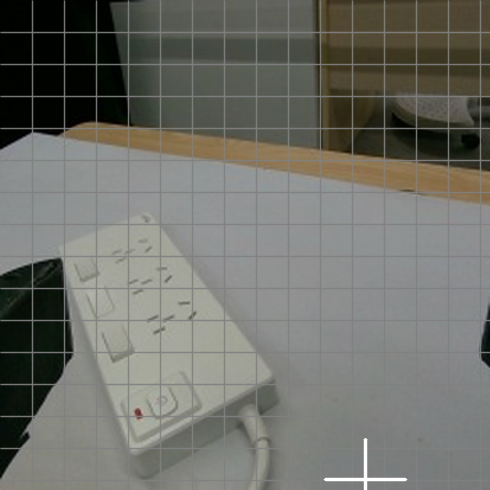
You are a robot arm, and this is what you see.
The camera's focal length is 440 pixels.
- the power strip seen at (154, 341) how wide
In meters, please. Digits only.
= 0.083
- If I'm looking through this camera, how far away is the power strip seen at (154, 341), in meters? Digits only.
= 0.274
